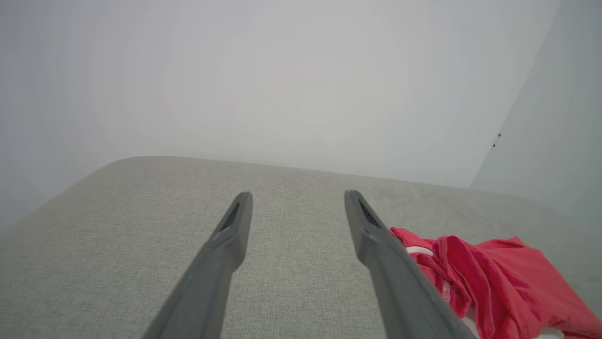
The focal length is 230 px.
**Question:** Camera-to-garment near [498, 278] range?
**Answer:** about 20.4 cm

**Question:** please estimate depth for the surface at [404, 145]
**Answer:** about 70.9 cm

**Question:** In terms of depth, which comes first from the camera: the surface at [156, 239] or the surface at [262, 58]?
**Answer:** the surface at [156, 239]

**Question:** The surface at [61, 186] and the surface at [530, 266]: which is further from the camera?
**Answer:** the surface at [61, 186]

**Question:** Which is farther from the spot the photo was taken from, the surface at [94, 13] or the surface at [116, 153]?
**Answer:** the surface at [116, 153]

